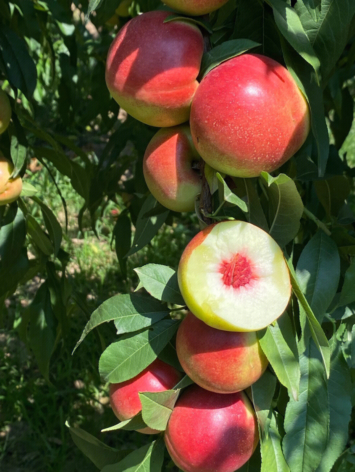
The narrow lanceolate leaf at (311, 320) has a depth from the camera of 495 millimetres.
